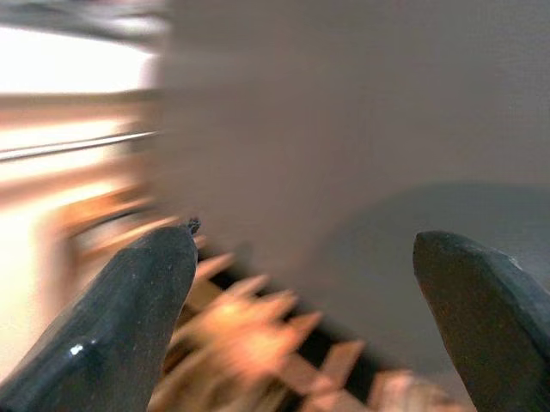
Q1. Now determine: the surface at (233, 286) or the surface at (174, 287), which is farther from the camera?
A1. surface at (233, 286)

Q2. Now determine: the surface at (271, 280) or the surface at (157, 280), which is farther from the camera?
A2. surface at (271, 280)

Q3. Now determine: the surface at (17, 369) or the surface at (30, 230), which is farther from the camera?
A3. surface at (30, 230)

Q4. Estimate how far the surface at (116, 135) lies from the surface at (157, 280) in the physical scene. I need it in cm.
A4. 39.7

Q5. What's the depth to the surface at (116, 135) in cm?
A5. 41.8

